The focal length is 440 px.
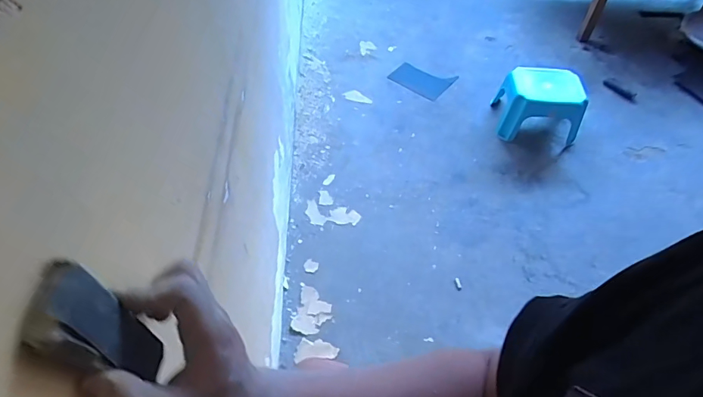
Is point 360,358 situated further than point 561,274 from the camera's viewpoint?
No

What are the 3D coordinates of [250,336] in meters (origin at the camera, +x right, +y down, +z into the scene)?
(-0.206, 0.280, 0.908)

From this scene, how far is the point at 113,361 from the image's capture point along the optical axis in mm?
256

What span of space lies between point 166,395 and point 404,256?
1.083 metres

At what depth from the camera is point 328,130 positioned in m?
1.656

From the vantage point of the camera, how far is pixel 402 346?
1.175 m

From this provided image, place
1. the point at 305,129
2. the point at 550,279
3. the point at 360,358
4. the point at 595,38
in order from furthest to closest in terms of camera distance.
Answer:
the point at 595,38 > the point at 305,129 > the point at 550,279 > the point at 360,358

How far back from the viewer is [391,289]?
126.9 cm

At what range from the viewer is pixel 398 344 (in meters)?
1.178

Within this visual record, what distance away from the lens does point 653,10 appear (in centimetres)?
195.6

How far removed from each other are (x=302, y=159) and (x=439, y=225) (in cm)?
52.5

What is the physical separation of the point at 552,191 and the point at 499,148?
0.778 ft

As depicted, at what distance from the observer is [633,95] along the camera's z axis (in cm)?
173.8

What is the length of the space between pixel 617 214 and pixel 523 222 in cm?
31.7

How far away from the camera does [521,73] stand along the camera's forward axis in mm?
1544

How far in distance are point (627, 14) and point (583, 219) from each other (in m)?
1.116

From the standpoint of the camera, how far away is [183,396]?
273 mm

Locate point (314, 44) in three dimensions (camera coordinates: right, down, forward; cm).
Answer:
(-16.2, -67.7, 194.6)

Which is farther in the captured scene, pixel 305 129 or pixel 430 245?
pixel 305 129

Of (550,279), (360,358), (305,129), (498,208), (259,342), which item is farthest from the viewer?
(305,129)

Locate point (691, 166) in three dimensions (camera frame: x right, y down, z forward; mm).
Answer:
(1207, -114, 1538)

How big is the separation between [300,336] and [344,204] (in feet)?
1.485

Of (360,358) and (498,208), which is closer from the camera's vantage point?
(360,358)
